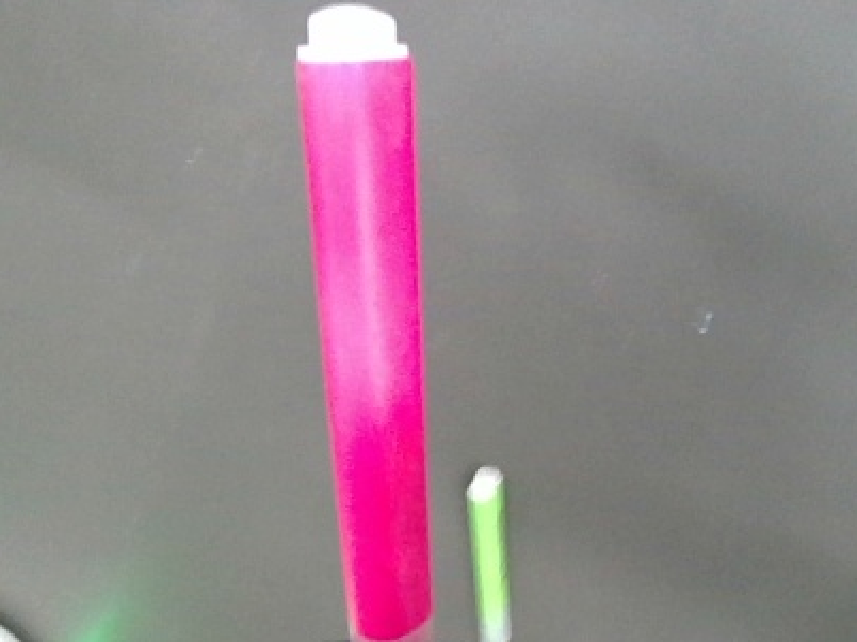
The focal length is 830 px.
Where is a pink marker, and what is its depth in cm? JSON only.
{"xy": [352, 60], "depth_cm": 10.4}
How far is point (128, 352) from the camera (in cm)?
44.4
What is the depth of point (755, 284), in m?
0.356
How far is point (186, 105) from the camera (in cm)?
35.8
